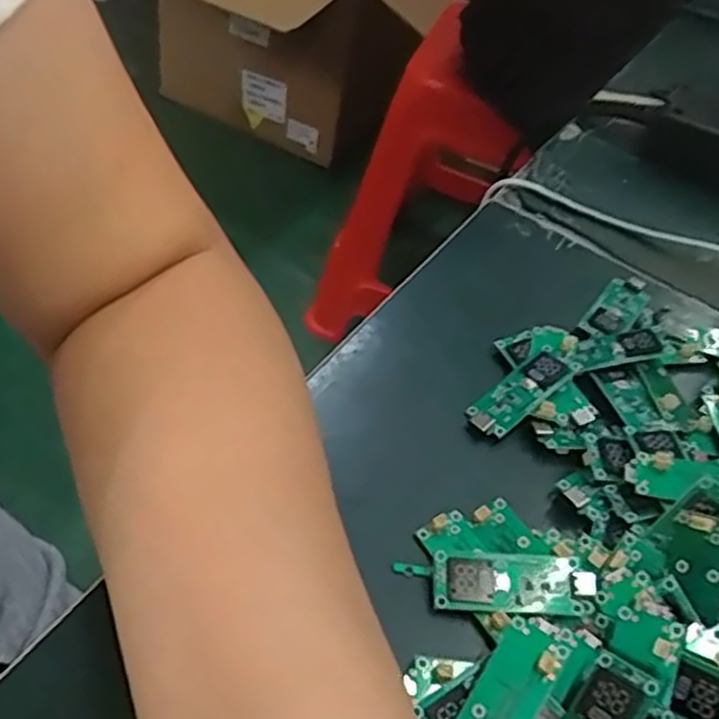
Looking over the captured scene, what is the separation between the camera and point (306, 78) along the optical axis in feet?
5.067

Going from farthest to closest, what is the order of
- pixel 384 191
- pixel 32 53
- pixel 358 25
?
pixel 358 25, pixel 384 191, pixel 32 53

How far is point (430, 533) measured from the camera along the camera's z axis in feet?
0.876

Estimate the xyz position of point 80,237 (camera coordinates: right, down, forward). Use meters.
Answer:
(-0.083, -0.036, 0.222)

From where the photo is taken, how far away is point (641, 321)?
34.8cm

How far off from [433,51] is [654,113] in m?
0.634

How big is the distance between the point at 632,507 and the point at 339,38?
1387mm

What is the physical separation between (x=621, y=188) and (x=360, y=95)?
44.81 inches

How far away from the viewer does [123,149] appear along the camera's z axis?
0.224 meters

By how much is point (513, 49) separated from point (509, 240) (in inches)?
22.54

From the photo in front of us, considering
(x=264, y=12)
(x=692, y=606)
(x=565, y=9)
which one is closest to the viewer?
(x=692, y=606)

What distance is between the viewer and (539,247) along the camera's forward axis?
0.397m

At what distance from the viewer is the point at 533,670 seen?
226mm

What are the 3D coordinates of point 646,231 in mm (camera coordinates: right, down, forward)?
(145, -65, 393)

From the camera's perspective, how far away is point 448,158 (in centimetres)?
139.3

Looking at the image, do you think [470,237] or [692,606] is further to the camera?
[470,237]

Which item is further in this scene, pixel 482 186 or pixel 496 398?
pixel 482 186

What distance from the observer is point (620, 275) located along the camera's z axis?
0.379 metres

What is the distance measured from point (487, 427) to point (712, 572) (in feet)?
0.301

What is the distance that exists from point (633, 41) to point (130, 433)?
0.603 m

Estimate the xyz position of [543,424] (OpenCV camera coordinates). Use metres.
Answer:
(0.071, 0.025, 0.300)

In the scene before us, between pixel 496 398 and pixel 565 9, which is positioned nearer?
pixel 496 398

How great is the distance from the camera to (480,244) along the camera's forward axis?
0.410 m
